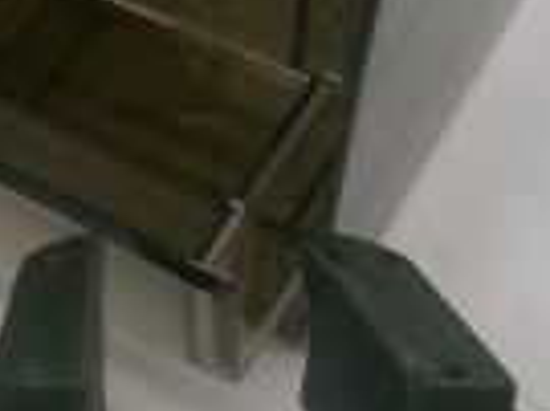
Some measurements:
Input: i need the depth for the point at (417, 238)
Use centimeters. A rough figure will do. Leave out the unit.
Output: 18
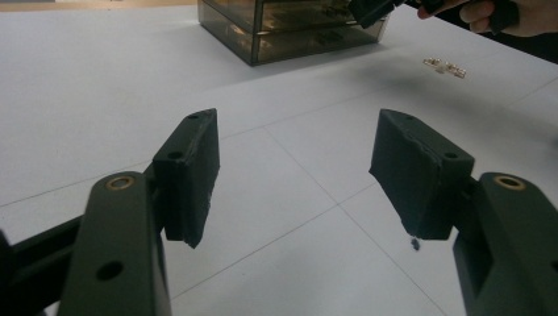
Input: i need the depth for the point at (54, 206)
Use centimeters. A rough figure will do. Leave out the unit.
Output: 16
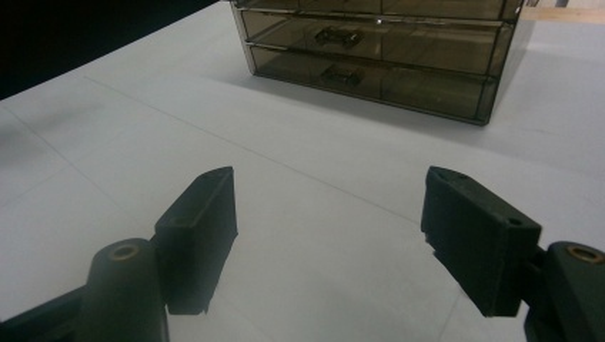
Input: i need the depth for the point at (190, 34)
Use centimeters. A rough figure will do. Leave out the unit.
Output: 47
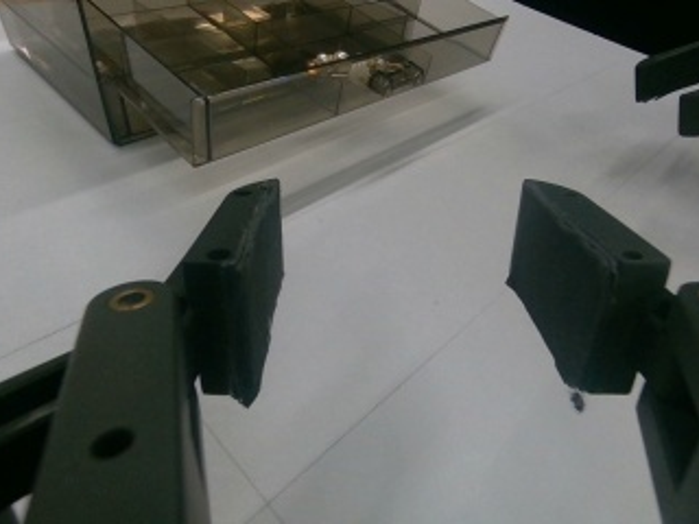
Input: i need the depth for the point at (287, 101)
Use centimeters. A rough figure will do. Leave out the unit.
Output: 20
